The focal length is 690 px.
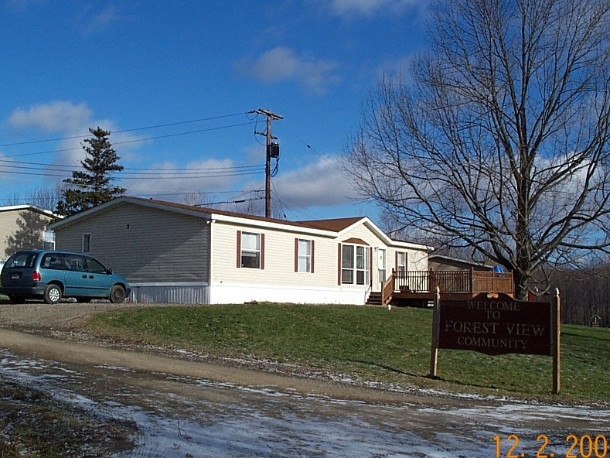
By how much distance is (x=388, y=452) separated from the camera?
240 inches

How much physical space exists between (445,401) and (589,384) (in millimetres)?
5472

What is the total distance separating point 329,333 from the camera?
1818 cm

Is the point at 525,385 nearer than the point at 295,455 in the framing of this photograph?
No

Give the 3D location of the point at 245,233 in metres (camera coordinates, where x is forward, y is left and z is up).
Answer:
(25.17, 2.18, -0.16)

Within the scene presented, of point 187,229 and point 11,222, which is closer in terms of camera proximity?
point 187,229

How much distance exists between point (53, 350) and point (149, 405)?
17.8 ft

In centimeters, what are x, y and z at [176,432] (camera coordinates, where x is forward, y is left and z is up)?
(659, 123, -194)

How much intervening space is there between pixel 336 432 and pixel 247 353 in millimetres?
7722

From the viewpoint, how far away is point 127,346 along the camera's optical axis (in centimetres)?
1436

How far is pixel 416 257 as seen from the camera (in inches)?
1433

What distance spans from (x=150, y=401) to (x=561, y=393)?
26.5 ft

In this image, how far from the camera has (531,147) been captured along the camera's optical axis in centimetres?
2458

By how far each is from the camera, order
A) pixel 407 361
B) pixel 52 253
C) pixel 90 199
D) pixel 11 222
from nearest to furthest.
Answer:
pixel 407 361 → pixel 52 253 → pixel 11 222 → pixel 90 199

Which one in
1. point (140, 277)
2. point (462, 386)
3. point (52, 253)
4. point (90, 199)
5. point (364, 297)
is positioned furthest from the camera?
point (90, 199)

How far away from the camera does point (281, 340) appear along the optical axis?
16.5 metres

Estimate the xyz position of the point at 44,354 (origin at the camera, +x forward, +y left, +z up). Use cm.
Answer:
(1196, 454, -219)

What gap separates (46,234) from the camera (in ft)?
148

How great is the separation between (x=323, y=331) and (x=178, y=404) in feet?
34.7

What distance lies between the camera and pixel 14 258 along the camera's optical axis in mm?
21128

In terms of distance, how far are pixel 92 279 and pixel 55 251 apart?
1565 millimetres

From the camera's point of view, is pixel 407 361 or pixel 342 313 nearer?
pixel 407 361

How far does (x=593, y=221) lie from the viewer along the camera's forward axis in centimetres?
2398
